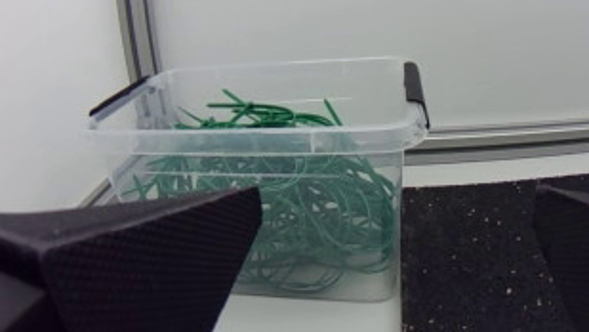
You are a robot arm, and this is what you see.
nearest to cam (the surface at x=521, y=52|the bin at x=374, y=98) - the bin at x=374, y=98
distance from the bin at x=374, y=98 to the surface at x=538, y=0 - 0.28 m
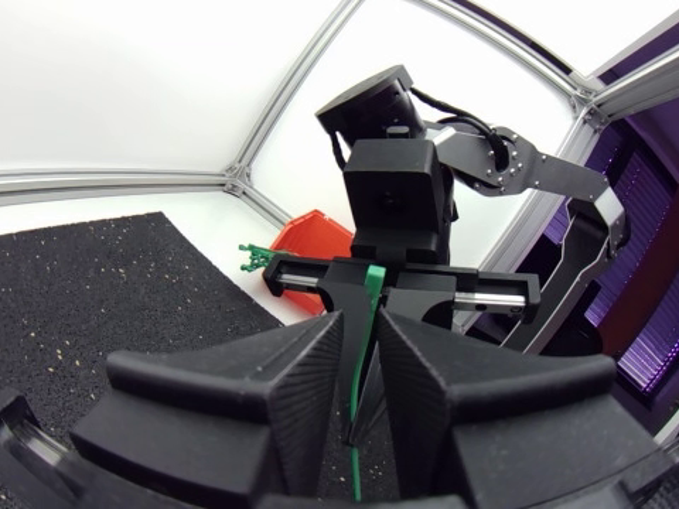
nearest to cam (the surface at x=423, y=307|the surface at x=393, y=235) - the surface at x=423, y=307
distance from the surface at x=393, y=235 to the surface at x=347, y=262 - 0.03 m
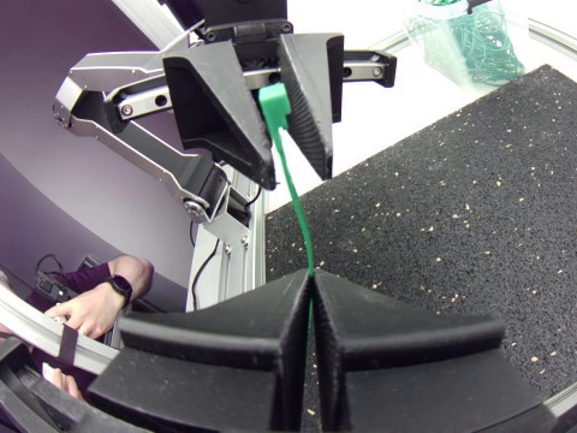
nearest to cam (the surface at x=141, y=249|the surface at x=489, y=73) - the surface at x=489, y=73
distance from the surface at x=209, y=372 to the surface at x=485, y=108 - 0.44 m
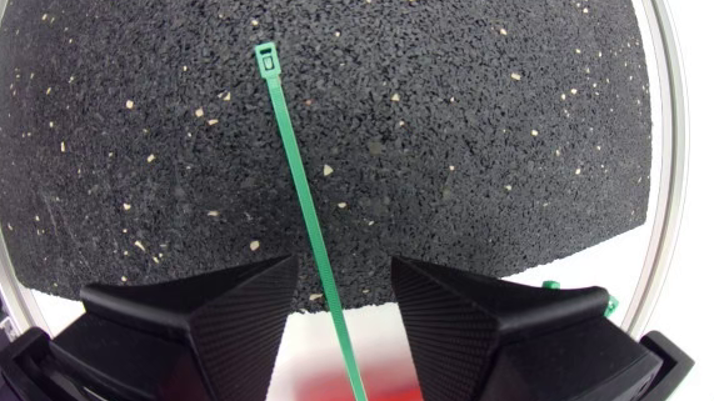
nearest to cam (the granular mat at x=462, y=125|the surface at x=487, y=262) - the granular mat at x=462, y=125
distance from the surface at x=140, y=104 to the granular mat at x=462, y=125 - 0.15 m
